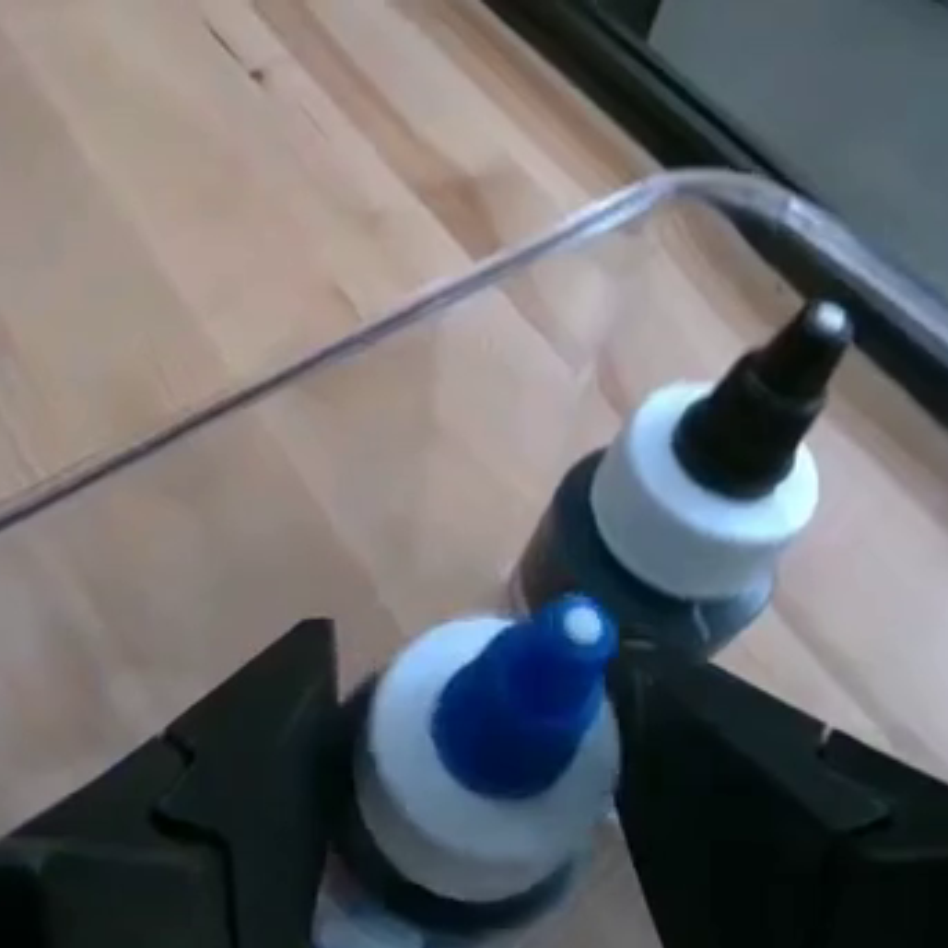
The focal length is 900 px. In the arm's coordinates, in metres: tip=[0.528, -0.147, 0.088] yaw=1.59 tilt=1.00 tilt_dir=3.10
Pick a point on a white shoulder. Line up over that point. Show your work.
White shoulder: pixel (432, 811)
Where the gripper would land: (477, 653)
Gap right in the picture ≈ -0.007 m
Gap up in the picture ≈ -0.022 m
Picture right, in the arm's axes = (cos(yaw), sin(yaw)) = (cos(1.59), sin(1.59)) = (-0.019, 1.000)
Picture up, in the arm's axes = (-sin(yaw), cos(yaw)) = (-1.000, -0.019)
Move = gap right · picture right + gap up · picture up = -0.007 · (-0.019, 1.000) + (-0.022) · (-1.000, -0.019) = (0.022, -0.007) m
Goal = tip + move = (0.528, -0.147) + (0.022, -0.007) = (0.550, -0.154) m
Distance to move = √(0.022² + (-0.007)²) = 0.023 m
Already lined up (within 0.02 m)? 0.023 ≥ 0.02, so no
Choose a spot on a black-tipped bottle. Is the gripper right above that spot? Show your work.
Black-tipped bottle: pixel (711, 498)
Where the gripper would land: (477, 653)
Gap right in the picture ≈ 0.029 m
Gap up in the picture ≈ 0.017 m
Picture right, in the arm's axes = (cos(yaw), sin(yaw)) = (cos(1.59), sin(1.59)) = (-0.019, 1.000)
Picture up, in the arm's axes = (-sin(yaw), cos(yaw)) = (-1.000, -0.019)
Move = gap right · picture right + gap up · picture up = 0.029 · (-0.019, 1.000) + 0.017 · (-1.000, -0.019) = (-0.018, 0.029) m
Goal = tip + move = (0.528, -0.147) + (-0.018, 0.029) = (0.510, -0.118) m
Distance to move = √((-0.018)² + 0.029²) = 0.034 m
Lined up (within 0.02 m)? 0.034 ≥ 0.02, so no
